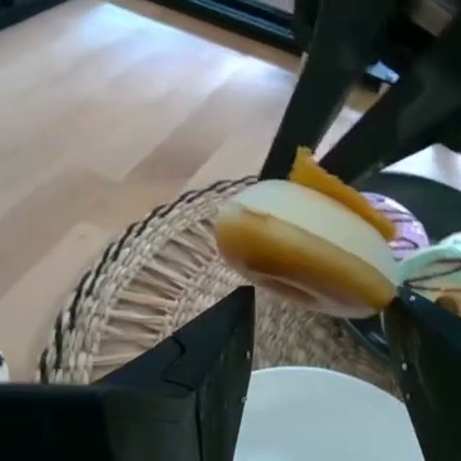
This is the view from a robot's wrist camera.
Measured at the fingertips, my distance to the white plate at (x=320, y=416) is sixteen centimetres.
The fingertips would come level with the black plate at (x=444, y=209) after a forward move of twenty-six centimetres.
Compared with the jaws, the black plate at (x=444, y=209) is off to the right.
